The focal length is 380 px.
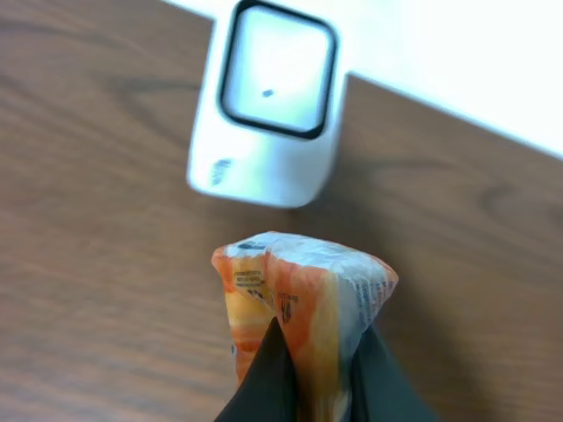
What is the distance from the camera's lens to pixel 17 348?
0.733 ft

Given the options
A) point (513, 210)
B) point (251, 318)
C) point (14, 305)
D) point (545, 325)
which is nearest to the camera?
point (251, 318)

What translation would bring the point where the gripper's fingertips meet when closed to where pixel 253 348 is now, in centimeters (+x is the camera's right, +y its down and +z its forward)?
(-1.5, 0.5, 1.5)

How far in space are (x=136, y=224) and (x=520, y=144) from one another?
39.2 centimetres

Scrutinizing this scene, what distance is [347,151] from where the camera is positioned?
13.12 inches

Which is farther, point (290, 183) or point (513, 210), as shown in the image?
point (513, 210)

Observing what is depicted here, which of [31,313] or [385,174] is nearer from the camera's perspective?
[31,313]

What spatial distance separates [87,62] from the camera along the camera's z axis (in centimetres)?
30.1

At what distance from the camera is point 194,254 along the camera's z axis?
26.7 cm

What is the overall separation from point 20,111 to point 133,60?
0.291ft

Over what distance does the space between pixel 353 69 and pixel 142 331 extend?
0.939 ft

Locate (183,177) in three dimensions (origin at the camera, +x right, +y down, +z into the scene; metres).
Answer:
(-0.071, -0.025, 0.286)

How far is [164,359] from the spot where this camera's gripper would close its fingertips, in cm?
17.4

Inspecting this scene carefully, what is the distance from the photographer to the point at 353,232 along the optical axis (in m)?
0.304

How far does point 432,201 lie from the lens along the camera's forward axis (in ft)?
1.107

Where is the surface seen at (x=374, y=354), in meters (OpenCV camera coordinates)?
(0.017, 0.027, 0.069)

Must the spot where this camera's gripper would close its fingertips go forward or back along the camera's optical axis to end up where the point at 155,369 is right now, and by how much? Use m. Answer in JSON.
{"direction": "forward", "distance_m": 0.141}

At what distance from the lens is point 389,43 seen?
1.057 feet

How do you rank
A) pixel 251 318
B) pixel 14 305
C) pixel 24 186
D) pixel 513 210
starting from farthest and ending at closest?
pixel 513 210, pixel 24 186, pixel 14 305, pixel 251 318

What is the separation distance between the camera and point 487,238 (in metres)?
0.338

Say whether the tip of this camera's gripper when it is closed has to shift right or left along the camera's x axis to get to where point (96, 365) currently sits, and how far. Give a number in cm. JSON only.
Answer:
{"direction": "left", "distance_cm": 11.4}

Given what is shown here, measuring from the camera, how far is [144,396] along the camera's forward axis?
229 mm

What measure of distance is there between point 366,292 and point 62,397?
0.218 metres

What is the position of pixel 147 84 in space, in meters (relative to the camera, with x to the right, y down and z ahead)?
(-0.104, -0.099, 0.307)

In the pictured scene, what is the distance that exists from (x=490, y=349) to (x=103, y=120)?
13.76 inches

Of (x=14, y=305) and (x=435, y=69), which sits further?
(x=435, y=69)

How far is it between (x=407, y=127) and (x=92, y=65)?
0.276 metres
